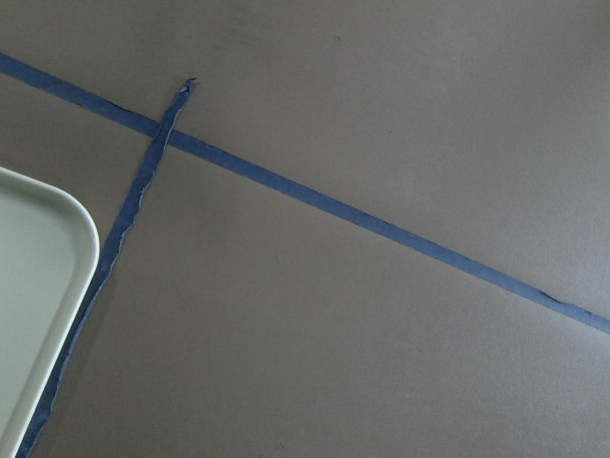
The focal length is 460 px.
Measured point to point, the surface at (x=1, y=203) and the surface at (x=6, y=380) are 0.09m apart.
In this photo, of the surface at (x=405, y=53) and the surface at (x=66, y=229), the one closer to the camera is the surface at (x=66, y=229).
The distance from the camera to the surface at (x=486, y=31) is 0.35m.
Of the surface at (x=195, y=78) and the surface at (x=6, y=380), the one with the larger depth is the surface at (x=195, y=78).
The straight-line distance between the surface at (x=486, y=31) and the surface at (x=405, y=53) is 0.08m.
